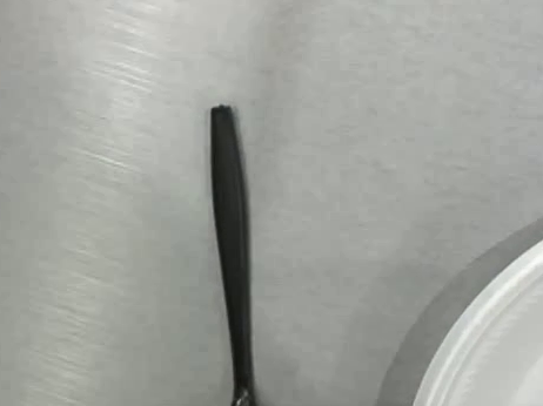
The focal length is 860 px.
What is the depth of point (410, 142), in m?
0.307
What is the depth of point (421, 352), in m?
0.327
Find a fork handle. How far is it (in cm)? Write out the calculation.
Location: (227, 175)
Opposite edges: (220, 106), (246, 388)
Span in pixels = √((246 - 220)² + (388 - 106)²) = 283 px
Actual span ≈ 10.7 cm
Depth = focal length · actual span / span in pixels = 860 · 10.7 / 283 = 32.5 cm
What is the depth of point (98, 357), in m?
0.346
